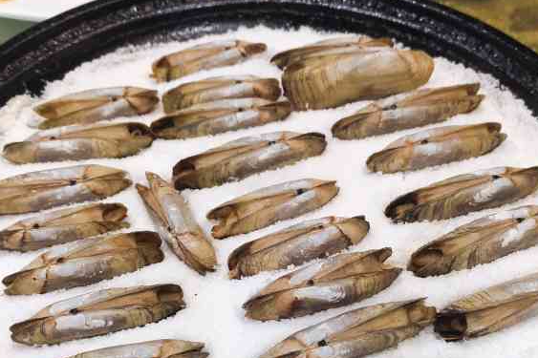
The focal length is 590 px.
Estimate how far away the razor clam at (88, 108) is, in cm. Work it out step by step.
Endpoints: (35, 115), (158, 95)
Actual span ~ 5.6 cm
Span in pixels = sqrt((158 - 35)**2 + (115 - 95)**2) = 125 px
Distance = focal length * actual span / span in pixels = 590 * 5.6 / 125 = 26.4 cm
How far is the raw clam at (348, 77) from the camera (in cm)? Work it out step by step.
Endpoints: (282, 89), (432, 59)
Actual span ~ 7.2 cm
Span in pixels = sqrt((432 - 282)**2 + (89 - 59)**2) = 153 px
Distance = focal length * actual span / span in pixels = 590 * 7.2 / 153 = 27.8 cm
